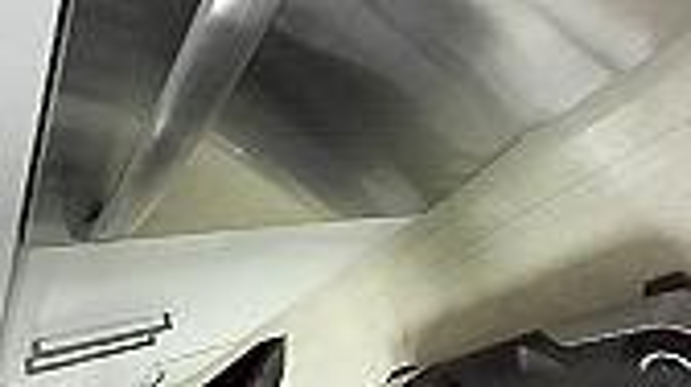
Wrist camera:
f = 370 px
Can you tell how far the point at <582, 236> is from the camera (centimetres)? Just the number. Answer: 71.9
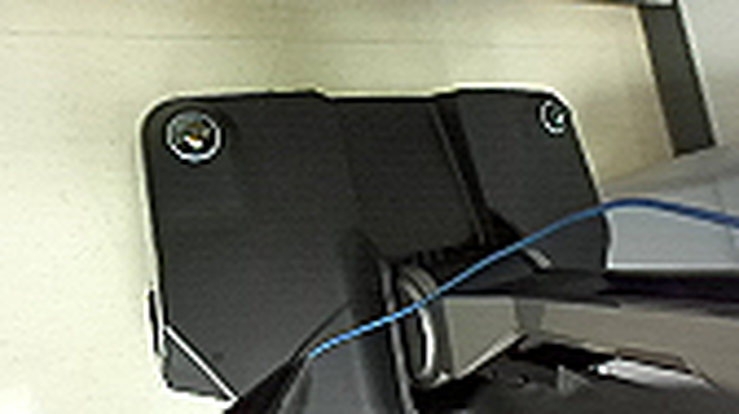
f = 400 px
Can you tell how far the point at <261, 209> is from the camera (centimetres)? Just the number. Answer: 44.7
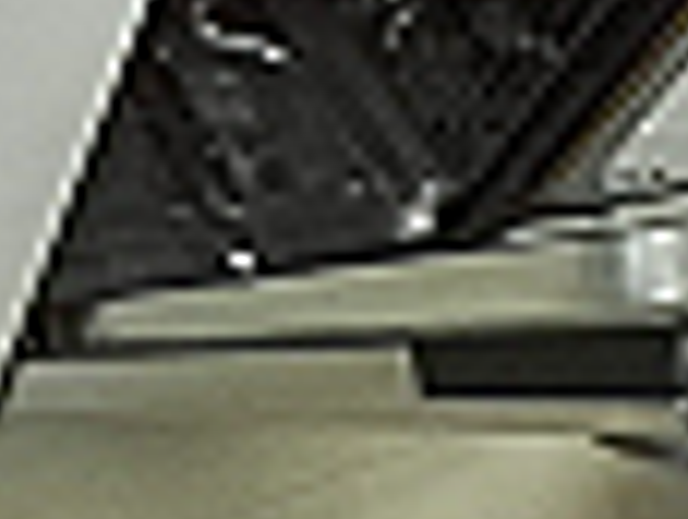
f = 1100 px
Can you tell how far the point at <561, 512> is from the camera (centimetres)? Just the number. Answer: 136.6
